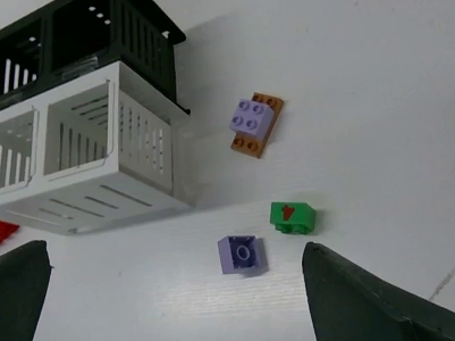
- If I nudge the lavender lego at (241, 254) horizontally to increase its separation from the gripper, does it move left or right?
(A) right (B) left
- (A)
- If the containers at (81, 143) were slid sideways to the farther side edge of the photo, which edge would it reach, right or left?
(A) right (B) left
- (A)
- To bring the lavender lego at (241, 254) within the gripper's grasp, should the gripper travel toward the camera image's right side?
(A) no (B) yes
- (B)
